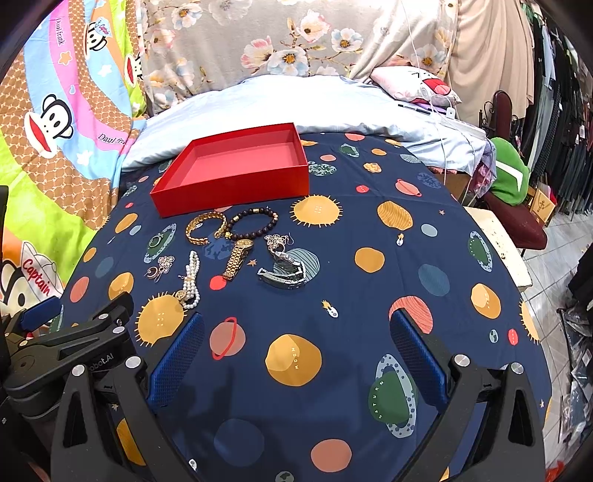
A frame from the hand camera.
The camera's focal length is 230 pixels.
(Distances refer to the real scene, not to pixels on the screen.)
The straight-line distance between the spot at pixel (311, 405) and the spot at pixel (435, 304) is 154 mm.
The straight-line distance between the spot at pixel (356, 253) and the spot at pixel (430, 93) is 1037 mm.
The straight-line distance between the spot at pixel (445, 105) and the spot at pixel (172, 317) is 1311 mm.
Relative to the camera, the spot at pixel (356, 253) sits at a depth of 253 mm.
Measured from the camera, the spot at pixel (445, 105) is 796 mm away.
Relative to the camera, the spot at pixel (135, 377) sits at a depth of 57 mm.
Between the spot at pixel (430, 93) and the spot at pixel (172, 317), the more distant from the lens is the spot at pixel (430, 93).
